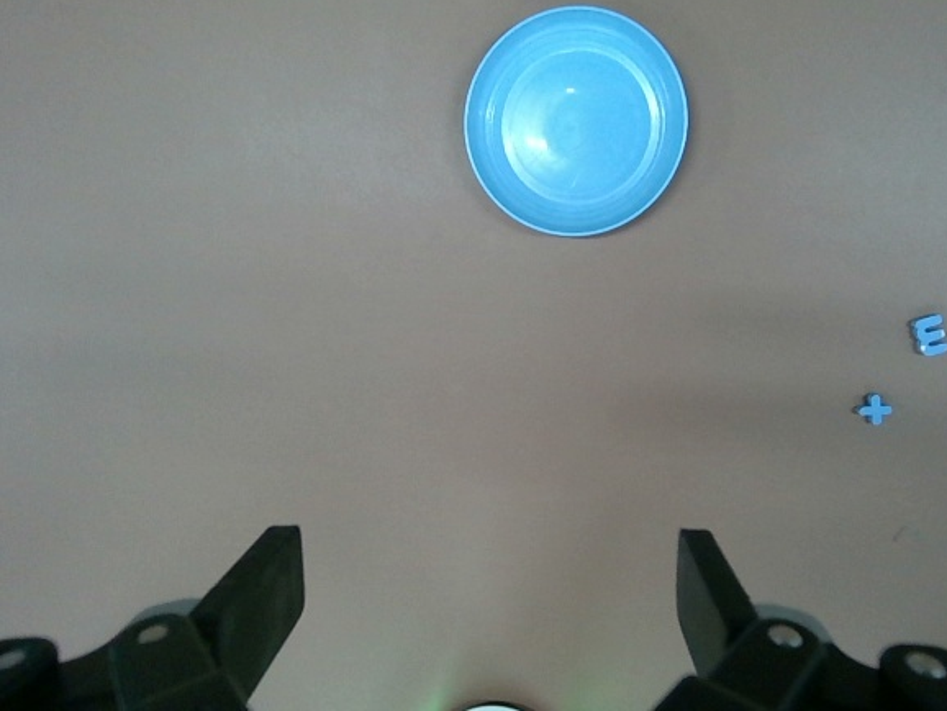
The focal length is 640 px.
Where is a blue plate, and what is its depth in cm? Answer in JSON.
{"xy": [577, 105], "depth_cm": 58.1}
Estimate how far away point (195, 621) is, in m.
0.114
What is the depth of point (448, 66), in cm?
59.0
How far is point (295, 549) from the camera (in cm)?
14.9
